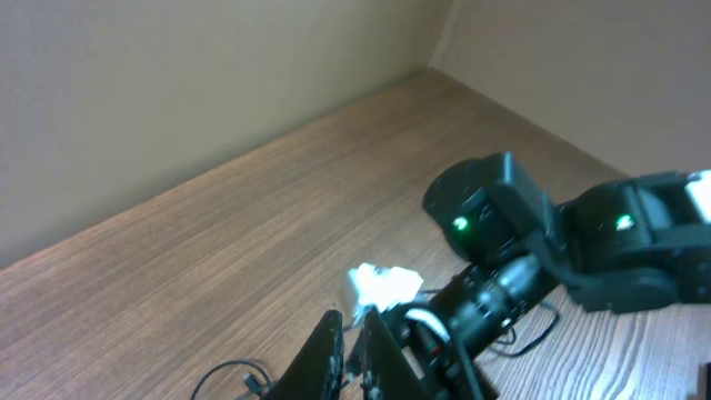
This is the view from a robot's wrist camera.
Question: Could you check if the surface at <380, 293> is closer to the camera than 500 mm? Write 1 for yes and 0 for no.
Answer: 1

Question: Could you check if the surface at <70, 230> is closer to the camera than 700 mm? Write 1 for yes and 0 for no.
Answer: 1

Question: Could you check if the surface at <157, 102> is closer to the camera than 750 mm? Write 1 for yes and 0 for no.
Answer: 1

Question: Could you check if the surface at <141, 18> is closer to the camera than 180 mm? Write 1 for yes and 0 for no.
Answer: 0

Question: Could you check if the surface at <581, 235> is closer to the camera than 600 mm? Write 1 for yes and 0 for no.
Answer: 1

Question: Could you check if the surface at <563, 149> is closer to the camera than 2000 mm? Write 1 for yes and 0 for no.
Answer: 1

